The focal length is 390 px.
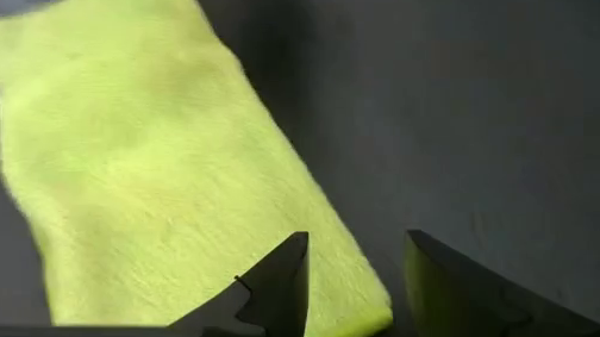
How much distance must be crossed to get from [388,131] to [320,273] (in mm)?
76

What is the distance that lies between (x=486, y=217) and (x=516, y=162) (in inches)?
1.15

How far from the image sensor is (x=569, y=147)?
162 millimetres

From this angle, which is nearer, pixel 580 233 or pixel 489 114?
pixel 580 233

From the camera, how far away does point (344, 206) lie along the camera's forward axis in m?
0.175

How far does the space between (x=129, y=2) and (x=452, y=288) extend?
280 mm

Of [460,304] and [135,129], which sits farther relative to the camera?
[135,129]

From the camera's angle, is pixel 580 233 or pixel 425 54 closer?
pixel 580 233

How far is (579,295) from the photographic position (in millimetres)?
138

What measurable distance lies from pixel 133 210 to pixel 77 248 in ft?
0.099

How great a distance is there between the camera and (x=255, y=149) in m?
0.194

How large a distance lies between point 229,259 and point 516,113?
0.484 feet

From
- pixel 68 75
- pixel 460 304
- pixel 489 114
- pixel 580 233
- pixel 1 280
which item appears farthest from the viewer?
pixel 68 75

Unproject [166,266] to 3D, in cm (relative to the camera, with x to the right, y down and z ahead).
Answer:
(-6.2, 4.5, 18.0)

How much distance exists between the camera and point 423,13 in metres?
0.212

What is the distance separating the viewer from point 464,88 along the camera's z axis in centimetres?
18.6

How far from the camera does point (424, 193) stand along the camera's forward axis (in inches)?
6.66

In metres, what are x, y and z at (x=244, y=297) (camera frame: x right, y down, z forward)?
(-0.010, 0.022, 0.067)

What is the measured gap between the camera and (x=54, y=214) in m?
0.198

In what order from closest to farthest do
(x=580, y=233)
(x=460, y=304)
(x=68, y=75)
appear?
(x=460, y=304)
(x=580, y=233)
(x=68, y=75)

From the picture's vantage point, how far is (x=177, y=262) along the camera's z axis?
0.179 m

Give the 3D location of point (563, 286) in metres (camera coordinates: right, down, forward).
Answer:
(0.101, 0.045, 0.140)

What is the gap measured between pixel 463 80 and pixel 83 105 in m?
0.216
